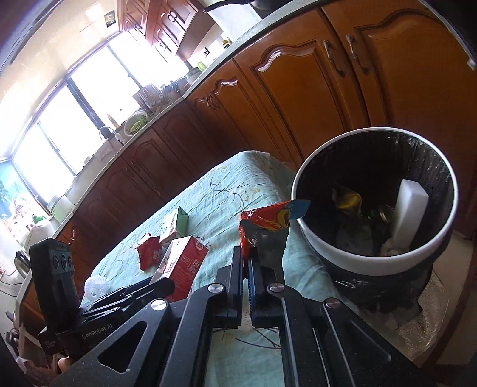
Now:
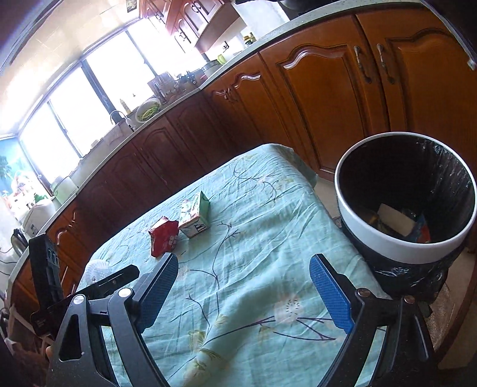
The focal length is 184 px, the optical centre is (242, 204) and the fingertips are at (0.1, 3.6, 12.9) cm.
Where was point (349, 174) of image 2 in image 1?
[313, 180]
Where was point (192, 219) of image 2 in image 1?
[170, 235]
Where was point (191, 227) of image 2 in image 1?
[170, 242]
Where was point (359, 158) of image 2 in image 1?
[324, 161]
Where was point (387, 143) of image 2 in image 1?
[355, 141]
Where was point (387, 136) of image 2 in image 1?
[355, 134]
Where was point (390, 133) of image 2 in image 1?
[361, 130]
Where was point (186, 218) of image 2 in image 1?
[166, 234]
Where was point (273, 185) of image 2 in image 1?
[241, 196]
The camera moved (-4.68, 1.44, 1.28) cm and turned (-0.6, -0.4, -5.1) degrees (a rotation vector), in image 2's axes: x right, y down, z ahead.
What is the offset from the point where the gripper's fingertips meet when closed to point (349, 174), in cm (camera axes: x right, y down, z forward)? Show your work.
In image 1: (313, 180)
Lens distortion: too large to triangulate
Depth ≈ 21.2 cm
Right of the camera ≈ 14.2 cm
Down from the camera ≈ -4.0 cm
From the fingertips = (right, down, depth) - fingertips = (14.2, -4.0, 21.2) - (0.1, 3.6, 12.9) = (14.1, -7.6, 8.3) cm
Would the fingertips close on that exact spot? no
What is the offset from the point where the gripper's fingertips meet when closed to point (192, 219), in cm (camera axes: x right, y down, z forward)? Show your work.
In image 1: (170, 235)
Lens distortion: too large to triangulate
Depth ≈ 29.0 cm
Right of the camera ≈ -8.1 cm
Down from the camera ≈ 2.5 cm
From the fingertips = (right, down, depth) - fingertips = (-8.1, 2.5, 29.0) - (0.1, 3.6, 12.9) = (-8.2, -1.1, 16.1) cm
Would the fingertips close on that exact spot? no
